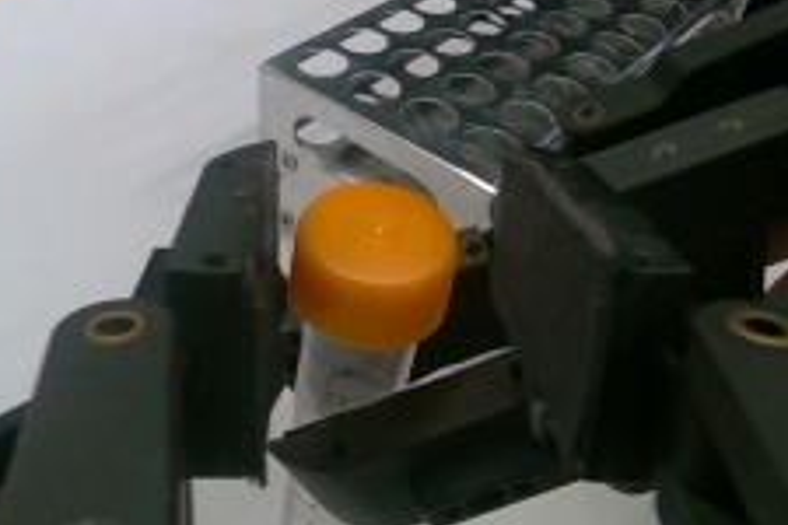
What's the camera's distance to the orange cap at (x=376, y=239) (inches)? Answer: 3.8 inches
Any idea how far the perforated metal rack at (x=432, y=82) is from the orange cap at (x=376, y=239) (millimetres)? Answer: 184 millimetres
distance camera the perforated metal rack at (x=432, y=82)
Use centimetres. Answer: 27.0 centimetres
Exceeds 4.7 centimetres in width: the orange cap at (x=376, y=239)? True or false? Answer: false
